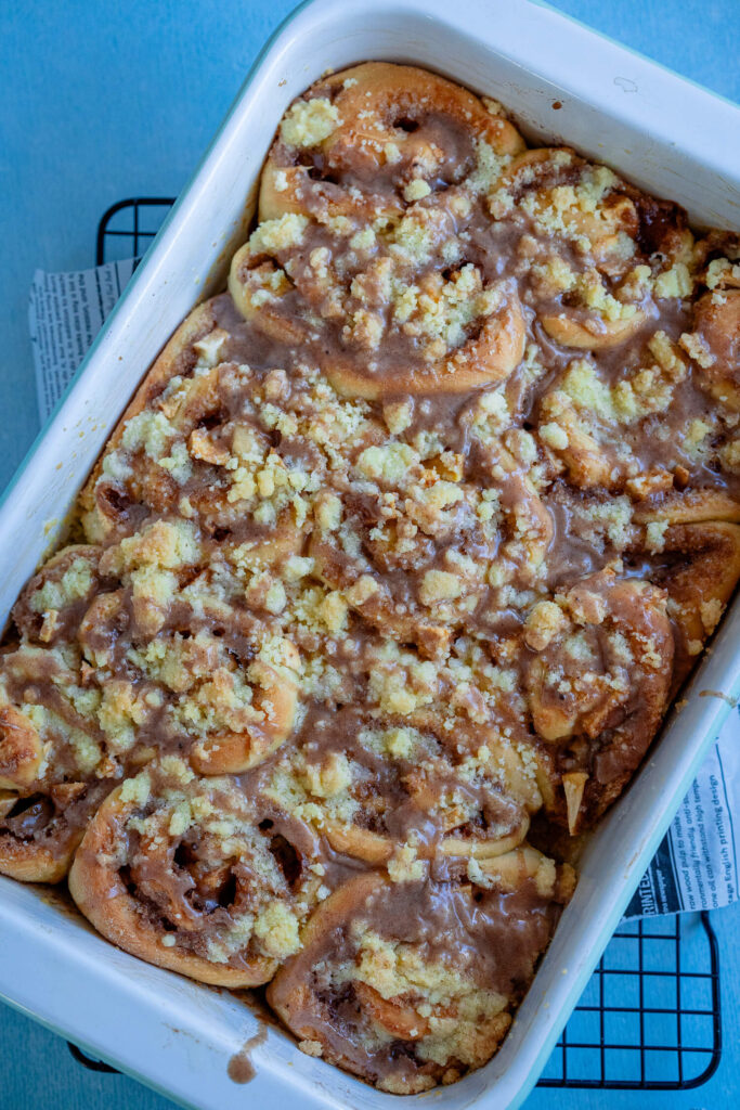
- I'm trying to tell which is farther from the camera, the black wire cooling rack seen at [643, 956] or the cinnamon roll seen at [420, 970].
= black wire cooling rack
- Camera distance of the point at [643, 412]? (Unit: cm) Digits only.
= 43.4
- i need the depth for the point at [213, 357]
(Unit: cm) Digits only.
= 44.9
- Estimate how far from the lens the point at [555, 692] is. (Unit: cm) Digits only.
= 41.9
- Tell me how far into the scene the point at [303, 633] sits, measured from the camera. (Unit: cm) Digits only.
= 43.1
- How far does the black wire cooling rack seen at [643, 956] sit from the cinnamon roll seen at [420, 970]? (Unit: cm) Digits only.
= 14.5
